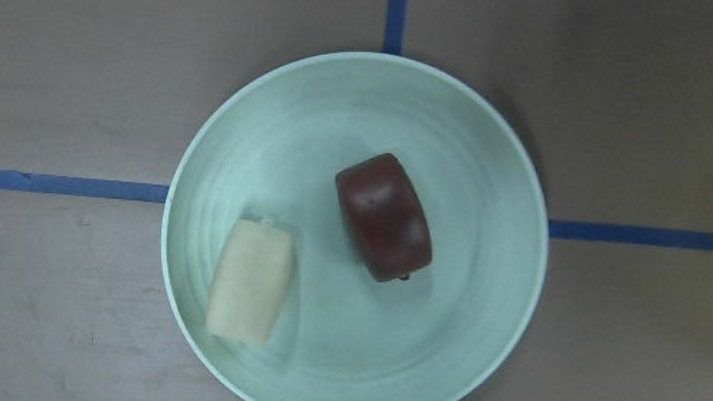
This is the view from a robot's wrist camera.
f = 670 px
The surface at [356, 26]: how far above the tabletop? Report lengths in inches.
~0.0 inches.
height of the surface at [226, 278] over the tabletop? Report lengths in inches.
~1.3 inches.
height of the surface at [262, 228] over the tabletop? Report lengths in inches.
~0.7 inches.
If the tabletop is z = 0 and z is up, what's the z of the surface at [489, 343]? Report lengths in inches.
~0.6 inches.
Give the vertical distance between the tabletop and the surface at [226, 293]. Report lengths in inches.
~1.4 inches.
